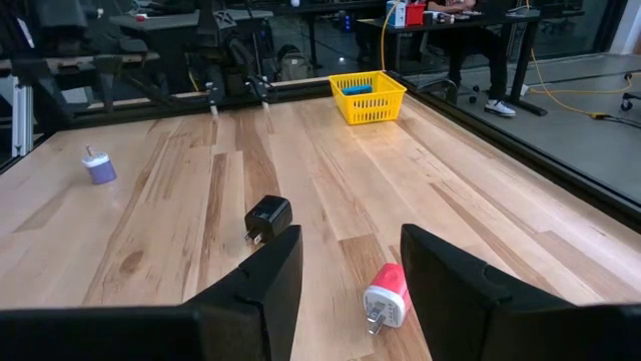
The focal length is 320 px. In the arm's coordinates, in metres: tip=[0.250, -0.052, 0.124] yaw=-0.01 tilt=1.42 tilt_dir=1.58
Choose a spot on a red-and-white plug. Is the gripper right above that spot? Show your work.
Red-and-white plug: pixel (386, 295)
Going straight down, the gripper lands: below the picture
Offset right in the picture ≈ 0.023 m
Offset up in the picture ≈ 0.068 m
Picture right, in the arm's axes = (cos(yaw), sin(yaw)) = (cos(-0.01), sin(-0.01)) = (1.000, -0.010)
Picture up, in the arm's axes = (-sin(yaw), cos(yaw)) = (0.010, 1.000)
Move = offset right * picture right + offset up * picture up = 0.023 * (1.000, -0.010) + 0.068 * (0.010, 1.000) = (0.024, 0.068) m
Target = tip + move = (0.250, -0.052) + (0.024, 0.068) = (0.274, 0.016) m
Length of the move = sqrt(0.024^2 + 0.068^2) = 0.072 m
Lined up (within 0.02 m)? 0.072 >= 0.02, so no
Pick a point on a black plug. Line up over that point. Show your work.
Black plug: pixel (267, 218)
Going straight down, the gripper lands: below the picture
Offset right in the picture ≈ -0.074 m
Offset up in the picture ≈ 0.166 m
Picture right, in the arm's axes = (cos(yaw), sin(yaw)) = (cos(-0.01), sin(-0.01)) = (1.000, -0.010)
Picture up, in the arm's axes = (-sin(yaw), cos(yaw)) = (0.010, 1.000)
Move = offset right * picture right + offset up * picture up = -0.074 * (1.000, -0.010) + 0.166 * (0.010, 1.000) = (-0.072, 0.167) m
Target = tip + move = (0.250, -0.052) + (-0.072, 0.167) = (0.178, 0.115) m
Length of the move = sqrt((-0.072)^2 + 0.167^2) = 0.182 m
Already lined up (within 0.02 m)? 0.182 >= 0.02, so no
